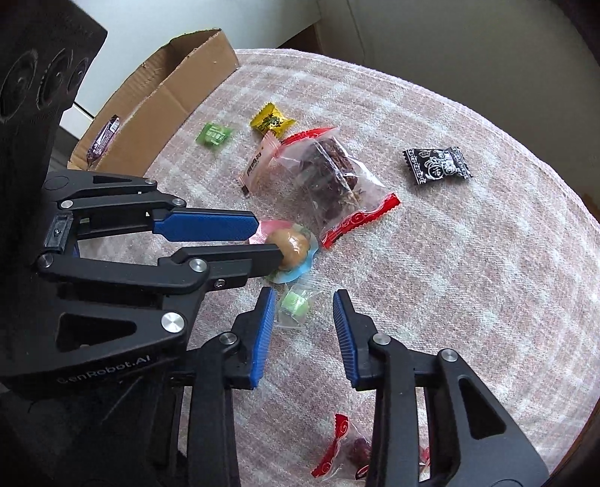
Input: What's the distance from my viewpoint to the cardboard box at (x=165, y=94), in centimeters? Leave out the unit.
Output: 17.5
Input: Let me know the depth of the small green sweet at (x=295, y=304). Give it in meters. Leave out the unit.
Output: 0.137
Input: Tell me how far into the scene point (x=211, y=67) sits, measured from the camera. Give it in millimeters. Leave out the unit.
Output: 201
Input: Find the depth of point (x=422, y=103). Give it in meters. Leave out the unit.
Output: 0.159
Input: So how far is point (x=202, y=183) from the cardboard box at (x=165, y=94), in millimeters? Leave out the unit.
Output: 116
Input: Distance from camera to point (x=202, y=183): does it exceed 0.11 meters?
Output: yes
